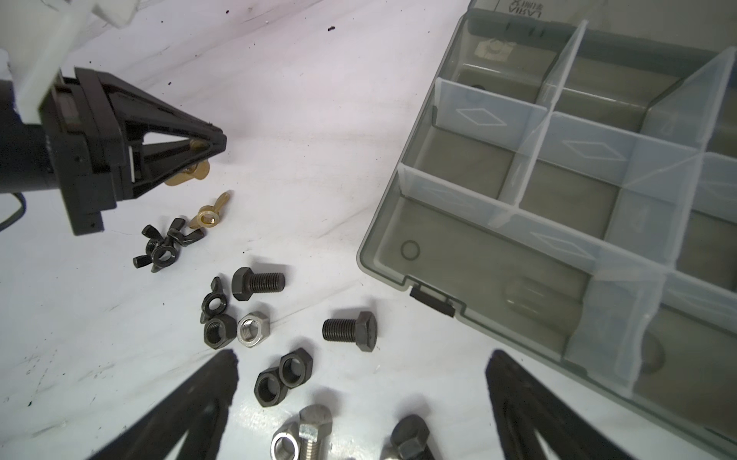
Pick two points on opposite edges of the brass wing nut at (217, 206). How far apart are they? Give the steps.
Real span ≈ 4.4 cm
Endpoints: (196, 228), (229, 195)
Apparent span = √((229 - 196)² + (228 - 195)²) = 47 px
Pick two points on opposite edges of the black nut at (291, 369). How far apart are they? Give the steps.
Real span ≈ 2.9 cm
Endpoints: (279, 376), (312, 360)
Apparent span = √((312 - 279)² + (376 - 360)²) = 37 px
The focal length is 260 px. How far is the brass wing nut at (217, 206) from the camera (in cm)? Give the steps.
Depth = focal length · real span / apparent span = 260 · 4.4 / 47 = 24.3 cm
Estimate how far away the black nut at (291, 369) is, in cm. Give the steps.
Depth = focal length · real span / apparent span = 260 · 2.9 / 37 = 20.4 cm
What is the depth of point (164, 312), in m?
0.254
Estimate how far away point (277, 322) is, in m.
0.228
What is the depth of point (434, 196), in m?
0.191
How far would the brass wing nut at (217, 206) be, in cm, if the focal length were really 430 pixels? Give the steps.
Depth = focal length · real span / apparent span = 430 · 4.4 / 47 = 40.3 cm
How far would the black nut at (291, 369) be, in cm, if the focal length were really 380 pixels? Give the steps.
Depth = focal length · real span / apparent span = 380 · 2.9 / 37 = 29.8 cm
